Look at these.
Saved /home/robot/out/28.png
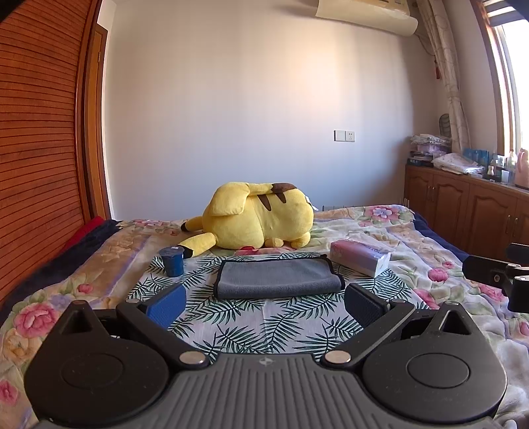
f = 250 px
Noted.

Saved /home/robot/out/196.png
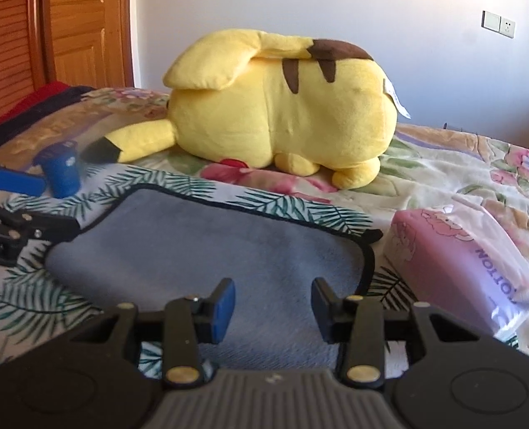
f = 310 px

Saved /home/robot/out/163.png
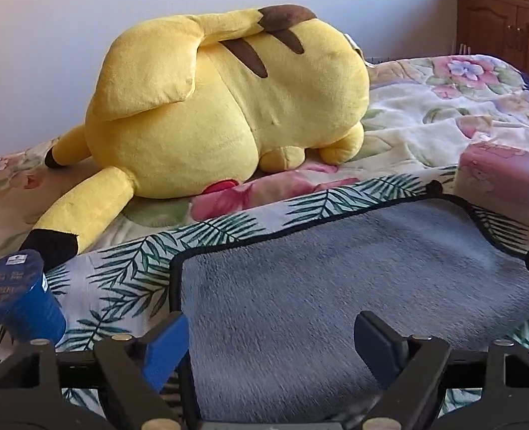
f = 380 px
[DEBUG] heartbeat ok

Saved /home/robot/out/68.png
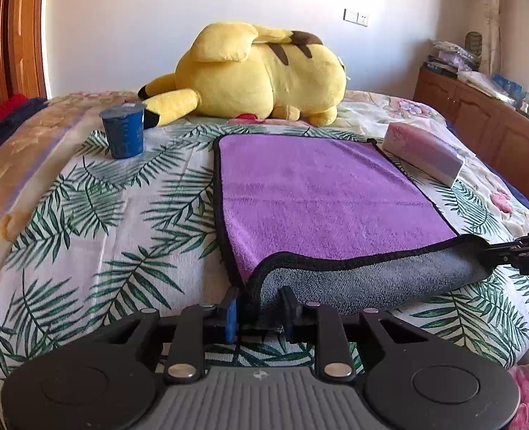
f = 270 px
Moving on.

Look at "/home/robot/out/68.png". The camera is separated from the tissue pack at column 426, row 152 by 39.5 centimeters.
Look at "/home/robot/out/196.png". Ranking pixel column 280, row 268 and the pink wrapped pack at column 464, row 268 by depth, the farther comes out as pixel column 280, row 268.
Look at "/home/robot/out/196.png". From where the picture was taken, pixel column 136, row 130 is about 46.6 centimeters away.
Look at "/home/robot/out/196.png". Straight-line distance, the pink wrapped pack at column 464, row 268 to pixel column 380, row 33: 130.7 centimeters.
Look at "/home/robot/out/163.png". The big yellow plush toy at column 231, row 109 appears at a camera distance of 43.7 centimeters.
